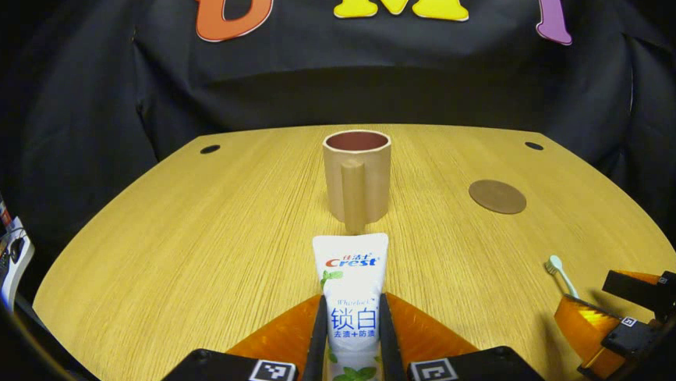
What is the depth value of the white toothpaste tube located at (351, 303), in cm? Round it. Leave out the unit. -> 13
Less than 9 cm from the camera: is that where the beige cup located at (357, 175) is? -> no
Checking: how far is the spot at pixel (553, 142) from my camera right now, in cm? Round it. Leave out the unit. -> 49
Quick one: the spot at pixel (427, 94) or the wooden table located at (185, 263), which is farther out from the camera? -> spot at pixel (427, 94)
What's the camera's distance to the spot at pixel (458, 299), in cm? Round it. Leave out the unit. -> 17
